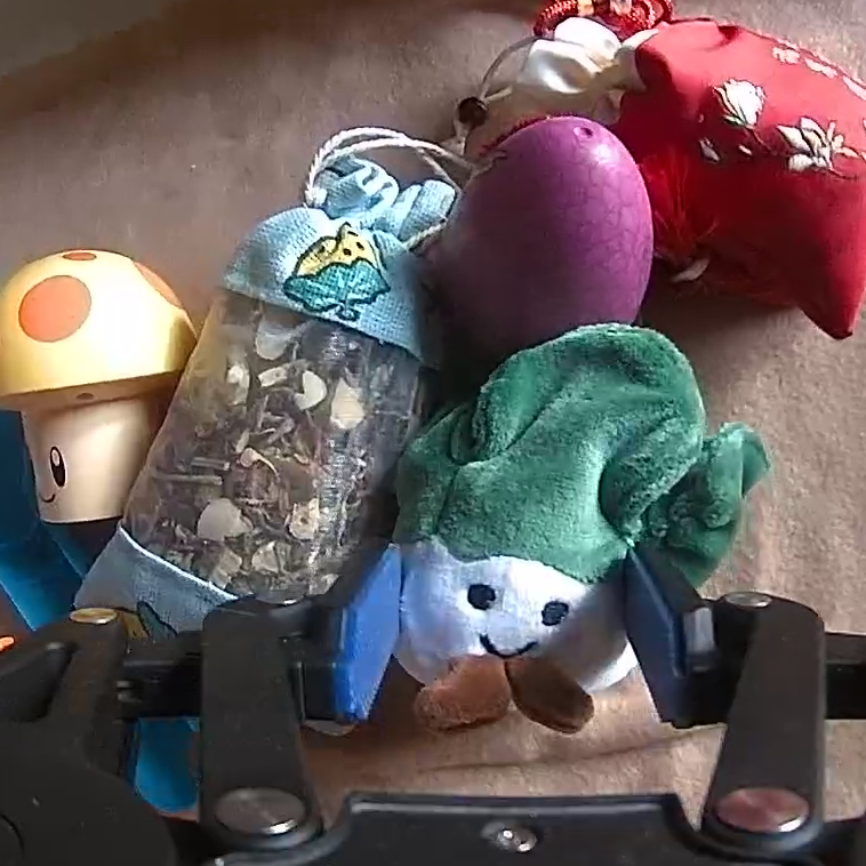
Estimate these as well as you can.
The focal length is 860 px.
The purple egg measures 2 in across.
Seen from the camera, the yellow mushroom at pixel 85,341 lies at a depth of 6 in.
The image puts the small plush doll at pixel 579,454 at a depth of 5 in.
